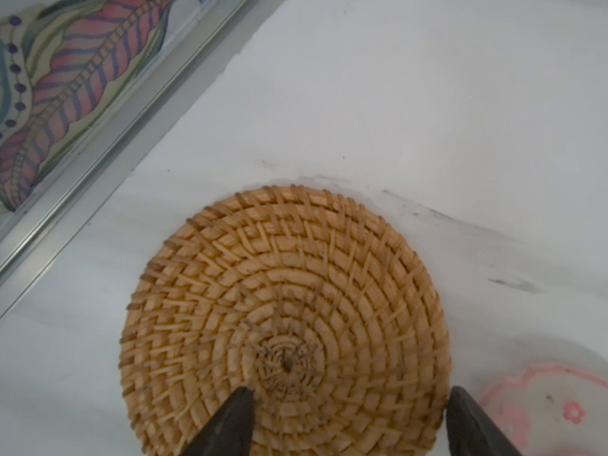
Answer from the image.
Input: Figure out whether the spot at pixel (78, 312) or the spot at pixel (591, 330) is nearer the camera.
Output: The spot at pixel (591, 330).
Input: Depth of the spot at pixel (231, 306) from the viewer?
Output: 10.3 centimeters.
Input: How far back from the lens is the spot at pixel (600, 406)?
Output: 8.5 centimeters.
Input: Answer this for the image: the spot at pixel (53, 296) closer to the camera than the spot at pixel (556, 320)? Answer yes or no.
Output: No.
